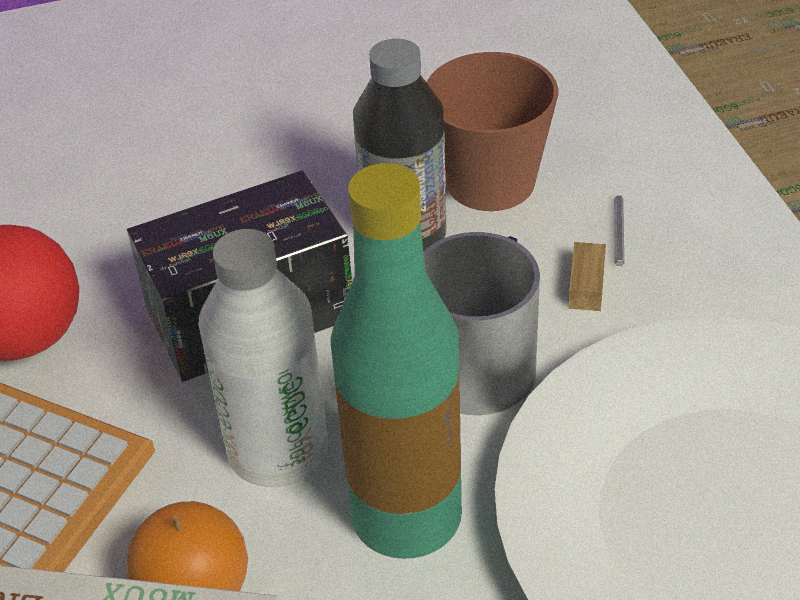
Tell me how far into the scene the bottle at (x=404, y=128) sits, measured from the camera. Answer in millimeters.
800 mm.
Using depth, how far is the bottle at (x=404, y=128) from the block at (x=587, y=276)? Answer in millimeters.
145 mm.
Please report the distance between the lens and the box at (x=191, y=269). Answer in millimeters.
770 mm.
Which has the larger distance to the camera, the spot at (x=212, y=189) or the spot at (x=602, y=385)?
The spot at (x=212, y=189).
